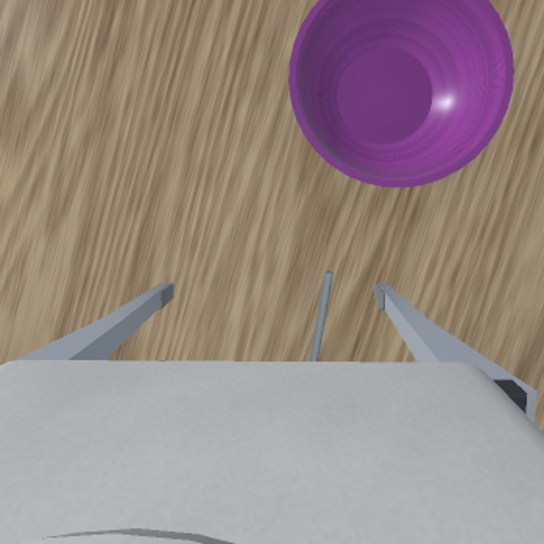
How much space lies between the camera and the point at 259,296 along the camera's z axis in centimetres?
18.3

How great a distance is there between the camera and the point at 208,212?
6.89 inches

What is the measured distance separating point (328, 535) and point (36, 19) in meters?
0.235

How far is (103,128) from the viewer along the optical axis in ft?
0.560

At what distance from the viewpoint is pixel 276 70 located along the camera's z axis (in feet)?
0.503

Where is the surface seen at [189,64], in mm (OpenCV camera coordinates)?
(-42, -106, 157)

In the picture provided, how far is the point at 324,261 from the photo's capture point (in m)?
0.174

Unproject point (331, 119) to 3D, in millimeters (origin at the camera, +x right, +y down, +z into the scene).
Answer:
(29, -74, 149)

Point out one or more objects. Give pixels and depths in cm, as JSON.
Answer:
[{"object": "bowl", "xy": [401, 74], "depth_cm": 14.3}, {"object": "hex key", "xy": [321, 315], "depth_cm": 17.7}]

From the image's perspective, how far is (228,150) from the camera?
0.544 feet

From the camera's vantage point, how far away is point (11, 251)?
0.193m

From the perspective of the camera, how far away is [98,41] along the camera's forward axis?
0.160 meters
